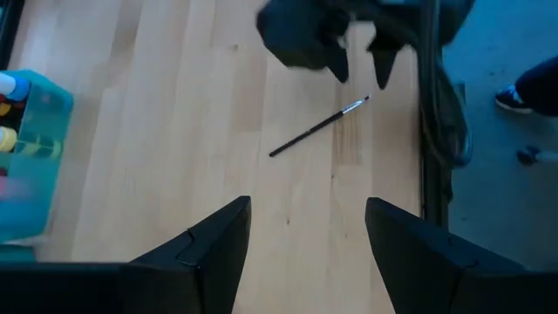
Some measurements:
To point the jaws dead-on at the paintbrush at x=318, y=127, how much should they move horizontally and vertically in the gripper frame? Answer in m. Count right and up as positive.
(+0.035, -0.027)
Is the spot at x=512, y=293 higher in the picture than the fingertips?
no
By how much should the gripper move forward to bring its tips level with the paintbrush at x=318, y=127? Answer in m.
0.249
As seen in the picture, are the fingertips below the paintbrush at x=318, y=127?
yes
